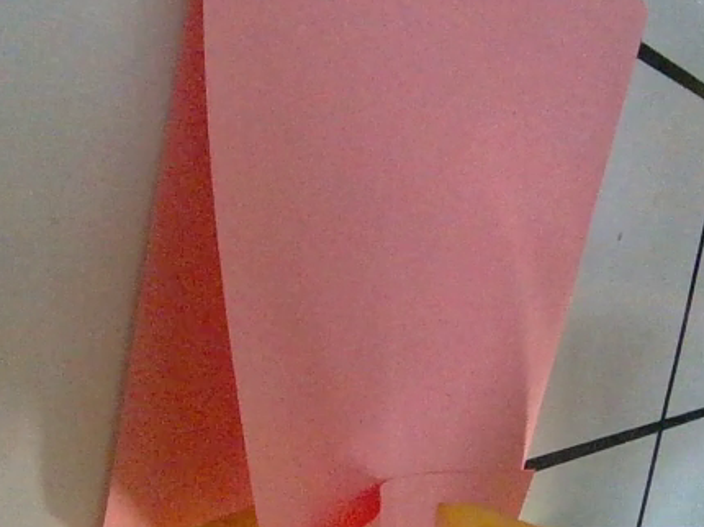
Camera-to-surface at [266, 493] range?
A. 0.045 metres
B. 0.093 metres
B
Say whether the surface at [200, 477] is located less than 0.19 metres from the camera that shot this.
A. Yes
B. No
A
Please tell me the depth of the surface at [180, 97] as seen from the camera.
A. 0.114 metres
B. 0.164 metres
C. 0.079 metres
C
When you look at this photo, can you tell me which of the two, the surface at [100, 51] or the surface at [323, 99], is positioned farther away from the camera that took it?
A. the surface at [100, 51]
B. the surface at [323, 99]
B
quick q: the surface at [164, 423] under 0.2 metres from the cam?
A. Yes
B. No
A
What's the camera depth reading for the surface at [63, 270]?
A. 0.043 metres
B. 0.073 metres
B
